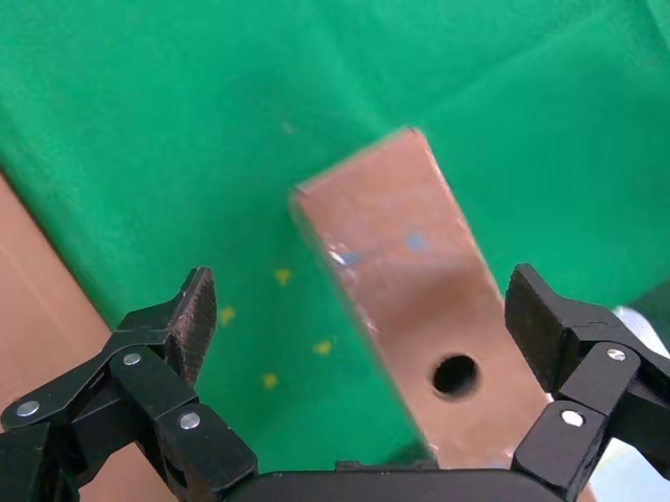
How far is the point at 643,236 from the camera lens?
1.351ft

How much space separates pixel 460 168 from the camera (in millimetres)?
370

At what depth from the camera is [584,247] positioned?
40.2cm

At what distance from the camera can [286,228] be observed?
0.355 meters
